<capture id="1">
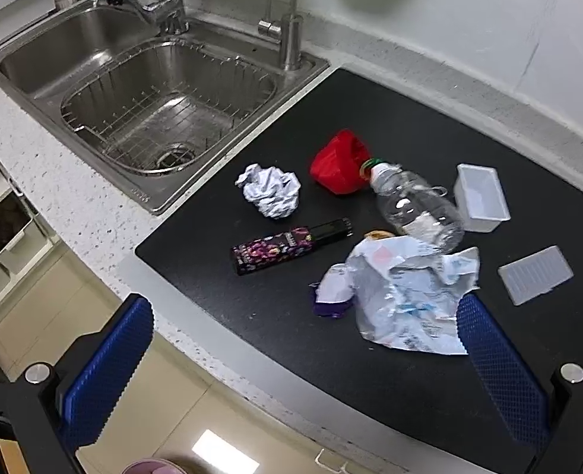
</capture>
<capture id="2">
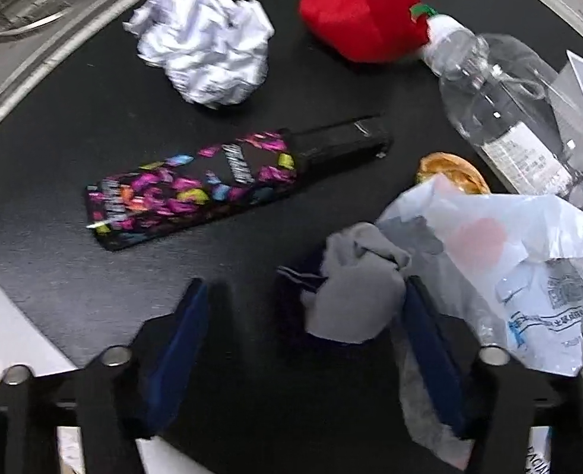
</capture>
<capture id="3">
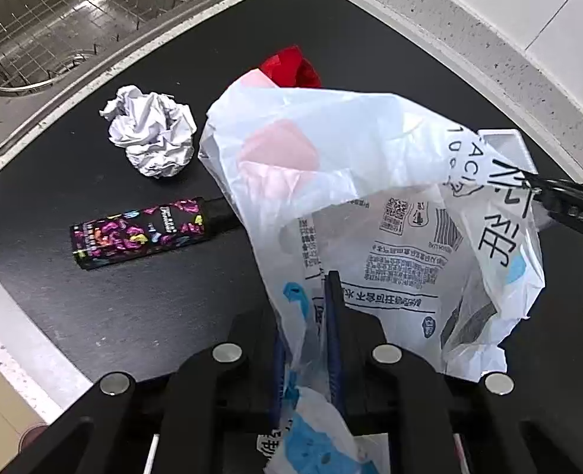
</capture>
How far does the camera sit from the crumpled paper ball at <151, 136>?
Approximately 0.194 metres
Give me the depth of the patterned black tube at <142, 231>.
Approximately 0.190 metres
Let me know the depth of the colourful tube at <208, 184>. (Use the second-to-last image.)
Approximately 0.124 metres
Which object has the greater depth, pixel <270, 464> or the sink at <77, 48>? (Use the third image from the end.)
Pixel <270, 464>
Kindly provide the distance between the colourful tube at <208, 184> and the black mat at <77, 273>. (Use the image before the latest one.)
Approximately 0.068 metres
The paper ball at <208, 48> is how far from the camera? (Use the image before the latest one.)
Approximately 0.122 metres
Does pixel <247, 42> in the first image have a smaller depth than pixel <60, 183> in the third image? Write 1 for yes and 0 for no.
0
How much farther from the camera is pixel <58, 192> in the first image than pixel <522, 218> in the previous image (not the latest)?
0.289 metres
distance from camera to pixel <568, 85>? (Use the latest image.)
Approximately 0.332 metres
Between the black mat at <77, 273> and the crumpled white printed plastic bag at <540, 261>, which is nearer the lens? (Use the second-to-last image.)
The crumpled white printed plastic bag
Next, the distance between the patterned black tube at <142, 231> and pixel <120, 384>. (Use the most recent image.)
Approximately 0.134 metres
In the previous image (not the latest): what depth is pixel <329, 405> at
Approximately 0.131 metres
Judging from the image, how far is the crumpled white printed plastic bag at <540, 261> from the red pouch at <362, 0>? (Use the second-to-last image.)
Approximately 0.133 metres
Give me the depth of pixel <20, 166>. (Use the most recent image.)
Approximately 0.201 metres
